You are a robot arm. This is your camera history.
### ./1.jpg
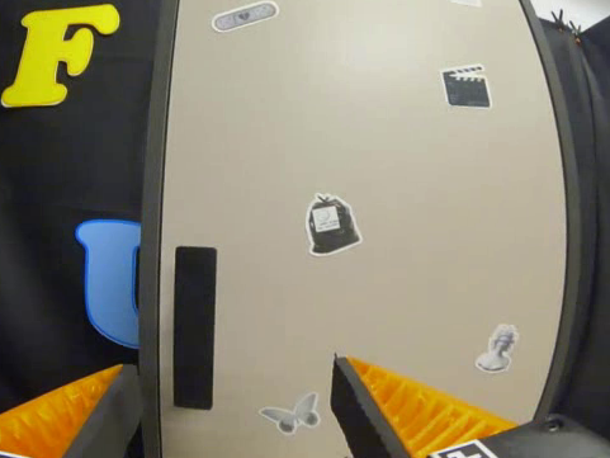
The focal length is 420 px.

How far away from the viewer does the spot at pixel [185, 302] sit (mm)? 298 millimetres
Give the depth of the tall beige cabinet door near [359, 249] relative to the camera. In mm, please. 309 millimetres
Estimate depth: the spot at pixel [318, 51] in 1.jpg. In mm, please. 311 millimetres
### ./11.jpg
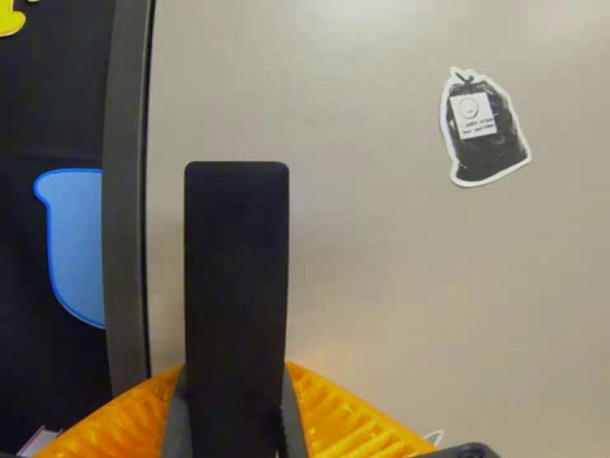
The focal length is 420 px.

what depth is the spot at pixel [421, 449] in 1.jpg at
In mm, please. 88 millimetres
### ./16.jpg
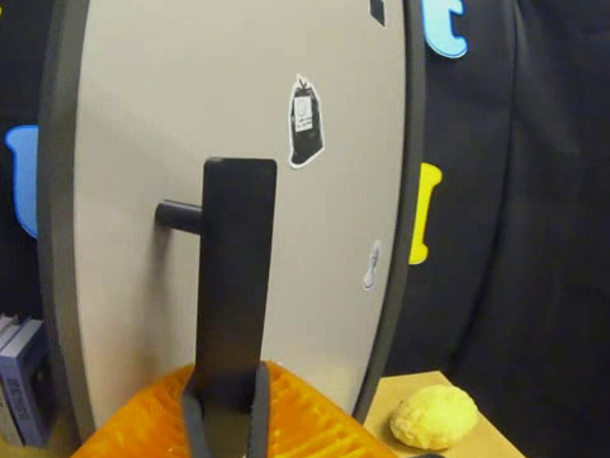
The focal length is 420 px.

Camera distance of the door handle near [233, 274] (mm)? 118 millimetres
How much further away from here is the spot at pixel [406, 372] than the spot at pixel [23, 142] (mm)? 472 millimetres
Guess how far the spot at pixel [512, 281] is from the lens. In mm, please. 1037 millimetres
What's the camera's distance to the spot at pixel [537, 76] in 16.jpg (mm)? 934 millimetres
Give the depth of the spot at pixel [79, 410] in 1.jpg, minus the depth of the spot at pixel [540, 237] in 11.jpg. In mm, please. -58 millimetres
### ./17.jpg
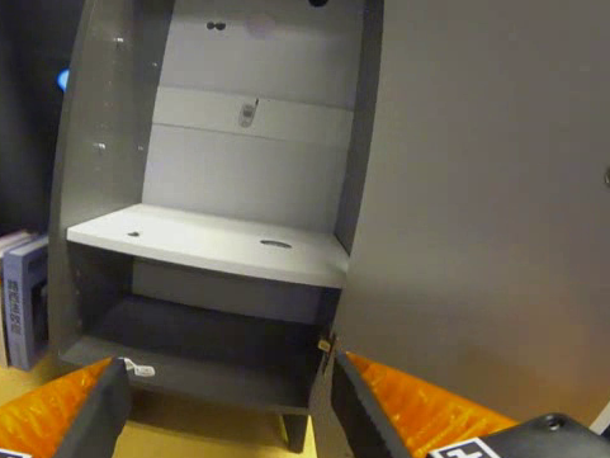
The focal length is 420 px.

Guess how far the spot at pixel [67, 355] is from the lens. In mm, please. 479 millimetres
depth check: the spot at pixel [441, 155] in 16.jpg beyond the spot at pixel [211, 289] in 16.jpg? yes
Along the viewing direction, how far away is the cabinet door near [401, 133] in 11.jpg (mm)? 147 millimetres
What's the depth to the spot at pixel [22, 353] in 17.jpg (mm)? 535 millimetres
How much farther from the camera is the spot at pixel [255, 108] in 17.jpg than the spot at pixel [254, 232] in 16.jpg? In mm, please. 533 millimetres
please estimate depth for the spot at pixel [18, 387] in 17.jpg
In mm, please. 514 millimetres
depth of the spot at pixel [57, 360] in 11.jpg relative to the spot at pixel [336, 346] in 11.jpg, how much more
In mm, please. 419 millimetres
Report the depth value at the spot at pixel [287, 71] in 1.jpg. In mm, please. 309 millimetres
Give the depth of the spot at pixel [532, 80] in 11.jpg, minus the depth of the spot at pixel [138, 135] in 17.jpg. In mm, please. -436 millimetres
